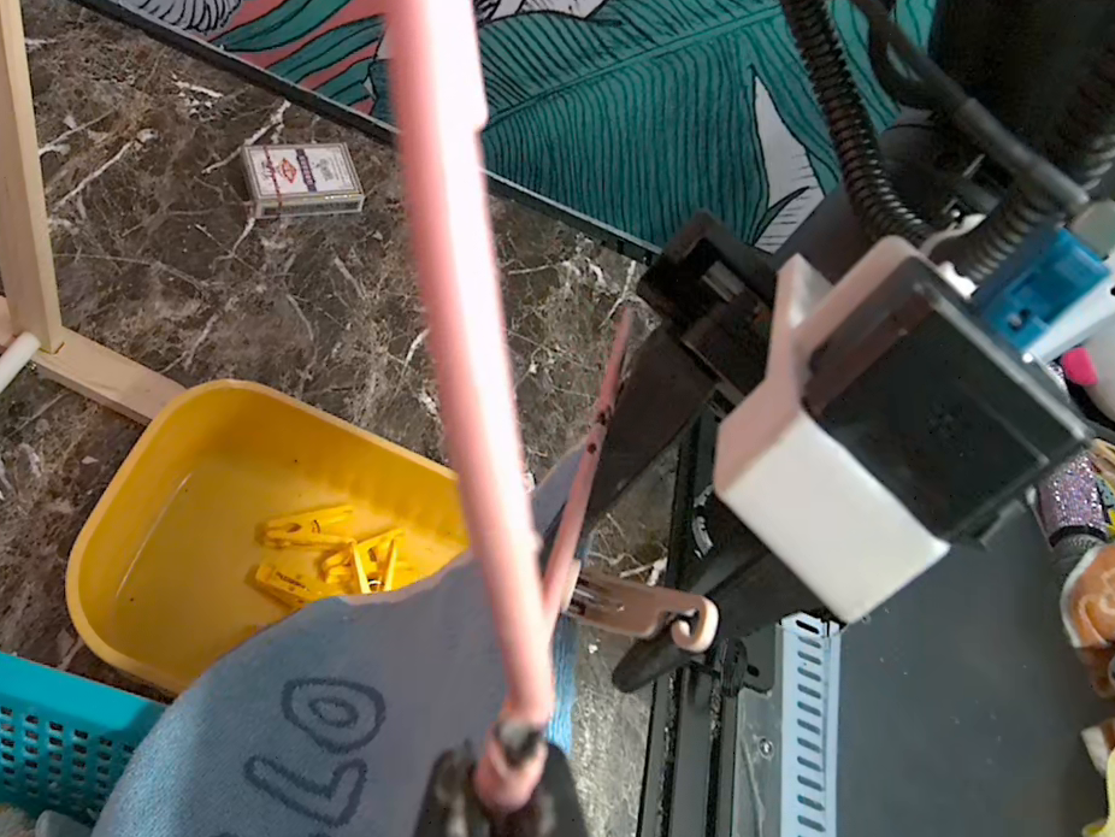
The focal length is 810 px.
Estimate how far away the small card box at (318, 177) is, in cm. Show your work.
Actual span ≈ 8.8 cm
Edge pixels: (248, 179), (357, 176)
Apparent span = sqrt((357 - 248)^2 + (179 - 176)^2) = 109 px
Depth = focal length * actual span / apparent span = 810 * 8.8 / 109 = 65.4 cm
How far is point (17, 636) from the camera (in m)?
0.424
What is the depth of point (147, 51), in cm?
70.5
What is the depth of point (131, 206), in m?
0.607
